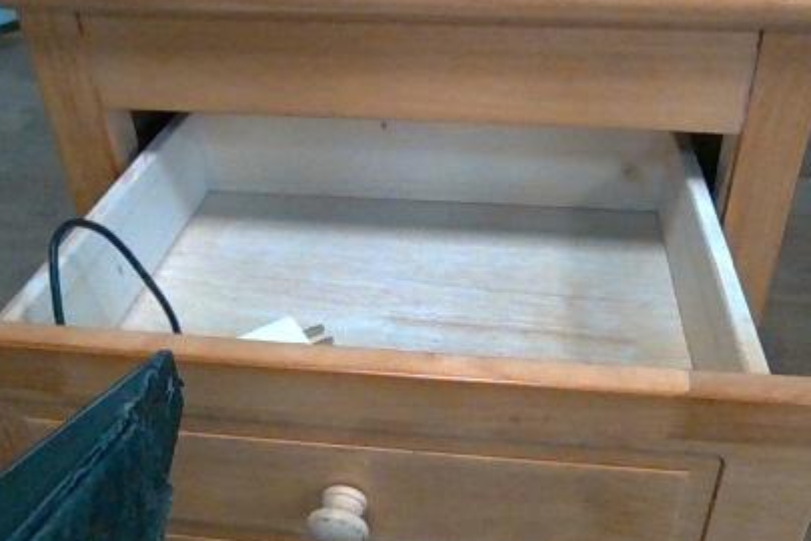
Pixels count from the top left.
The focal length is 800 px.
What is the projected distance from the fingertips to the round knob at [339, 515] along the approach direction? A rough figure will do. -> Around 129 millimeters.
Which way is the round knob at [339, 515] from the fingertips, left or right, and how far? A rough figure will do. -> 44 millimeters to the left.
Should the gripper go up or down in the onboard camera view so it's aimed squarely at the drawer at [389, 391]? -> Down.
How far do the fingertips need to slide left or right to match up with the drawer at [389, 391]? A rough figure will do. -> 23 millimeters to the left.
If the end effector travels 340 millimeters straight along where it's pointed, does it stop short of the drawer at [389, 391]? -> No.
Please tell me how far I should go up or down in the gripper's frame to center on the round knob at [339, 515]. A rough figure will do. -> 194 millimeters down.
